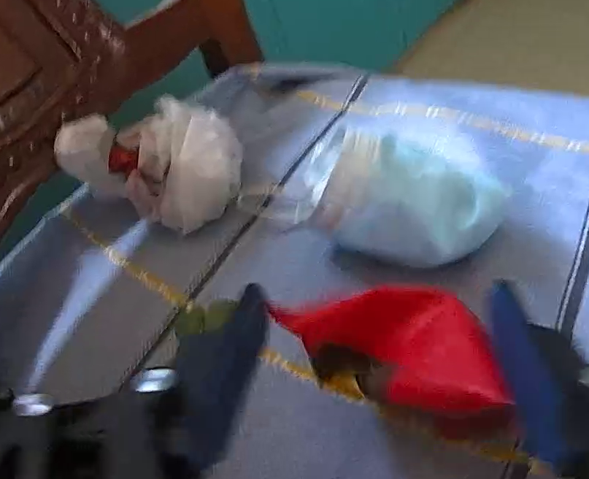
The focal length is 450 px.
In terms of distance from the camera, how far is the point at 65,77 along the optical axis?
0.216 metres

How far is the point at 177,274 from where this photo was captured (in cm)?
23.6

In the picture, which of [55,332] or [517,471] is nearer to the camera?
[517,471]

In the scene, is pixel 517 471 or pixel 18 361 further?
pixel 18 361

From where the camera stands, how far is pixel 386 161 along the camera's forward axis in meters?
0.151

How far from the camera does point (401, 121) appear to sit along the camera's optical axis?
0.824ft

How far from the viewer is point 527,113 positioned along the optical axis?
217 mm

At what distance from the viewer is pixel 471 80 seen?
3.086 ft

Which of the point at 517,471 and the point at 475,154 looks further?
the point at 475,154

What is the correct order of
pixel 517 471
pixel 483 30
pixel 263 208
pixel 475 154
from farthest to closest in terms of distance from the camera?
pixel 483 30
pixel 263 208
pixel 475 154
pixel 517 471

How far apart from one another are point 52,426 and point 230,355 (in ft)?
0.131

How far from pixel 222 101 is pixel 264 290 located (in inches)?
5.84

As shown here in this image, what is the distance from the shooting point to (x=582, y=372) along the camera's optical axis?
0.069m

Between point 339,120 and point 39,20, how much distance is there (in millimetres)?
195

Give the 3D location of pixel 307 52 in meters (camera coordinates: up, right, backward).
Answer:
(0.341, 0.016, -0.774)

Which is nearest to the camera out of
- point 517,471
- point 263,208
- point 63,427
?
point 63,427

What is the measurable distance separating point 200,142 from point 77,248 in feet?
0.379

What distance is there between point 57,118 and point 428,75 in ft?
3.142

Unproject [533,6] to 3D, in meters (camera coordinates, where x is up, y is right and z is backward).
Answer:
(0.696, 0.706, -1.077)

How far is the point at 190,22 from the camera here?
26.5 centimetres

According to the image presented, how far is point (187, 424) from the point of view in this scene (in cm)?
7.4

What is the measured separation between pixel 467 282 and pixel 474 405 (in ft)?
0.287

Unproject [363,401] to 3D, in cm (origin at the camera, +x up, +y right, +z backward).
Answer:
(-6.1, 2.4, -15.9)
